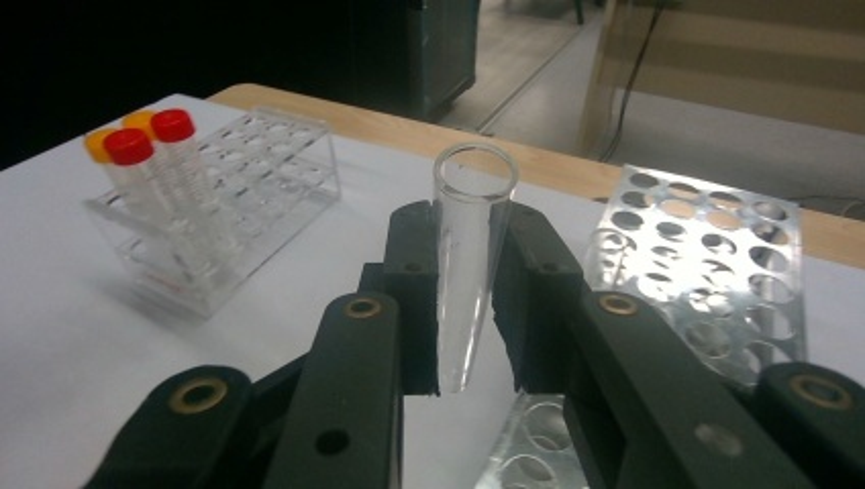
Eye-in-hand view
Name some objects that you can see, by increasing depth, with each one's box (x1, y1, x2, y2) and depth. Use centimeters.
- clear acrylic tube rack: [583, 165, 806, 387], 22.6 cm
- clear acrylic tube rack: [84, 108, 341, 318], 31.0 cm

